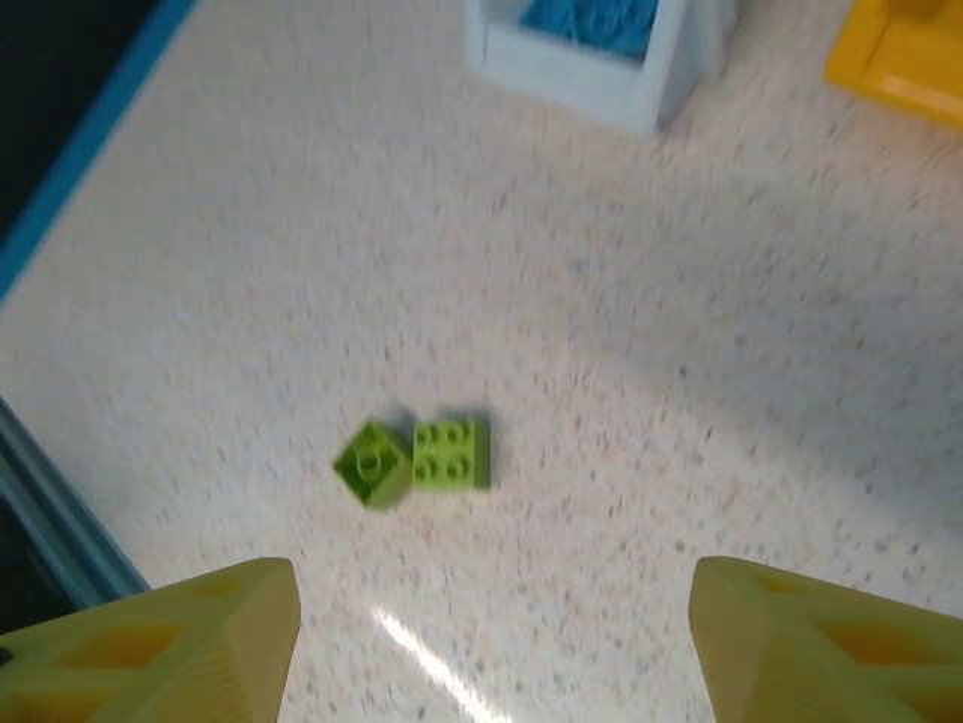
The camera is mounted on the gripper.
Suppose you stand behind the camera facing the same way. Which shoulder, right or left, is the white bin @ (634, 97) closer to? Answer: right
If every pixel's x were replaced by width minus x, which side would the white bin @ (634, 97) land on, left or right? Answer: left
